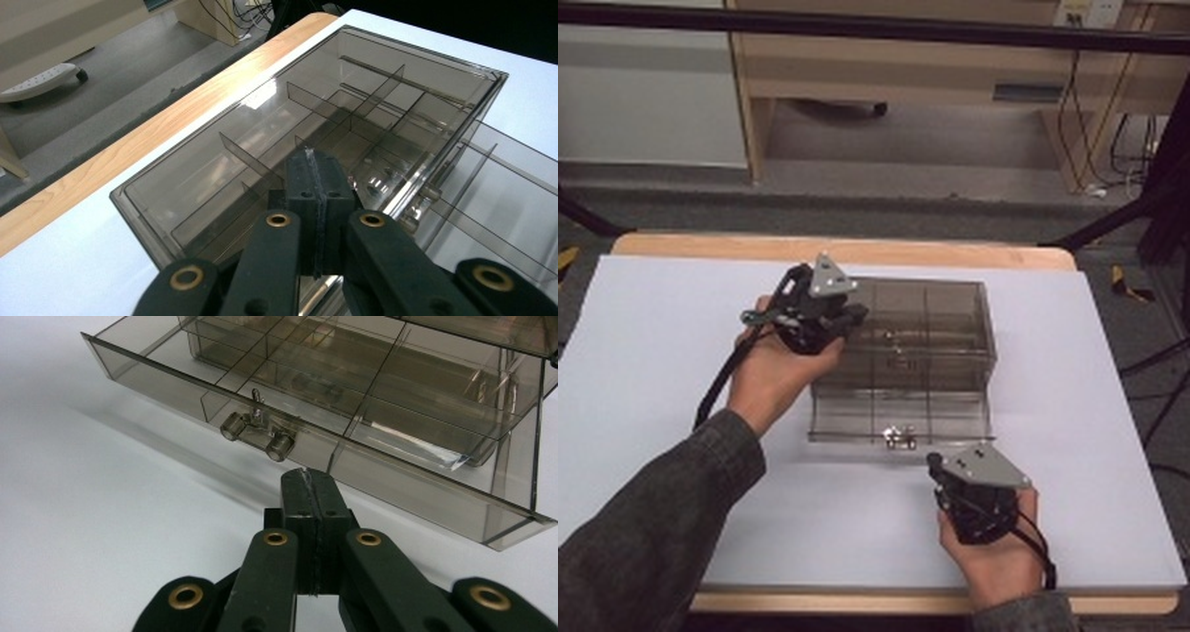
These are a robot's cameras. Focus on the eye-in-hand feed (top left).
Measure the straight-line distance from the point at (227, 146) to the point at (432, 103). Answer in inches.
6.6 inches
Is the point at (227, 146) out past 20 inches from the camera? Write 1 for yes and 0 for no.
0
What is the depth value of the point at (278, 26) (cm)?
131.6 centimetres
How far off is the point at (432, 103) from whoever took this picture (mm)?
230 millimetres
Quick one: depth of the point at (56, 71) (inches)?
56.3 inches
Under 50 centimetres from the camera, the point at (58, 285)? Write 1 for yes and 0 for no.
1
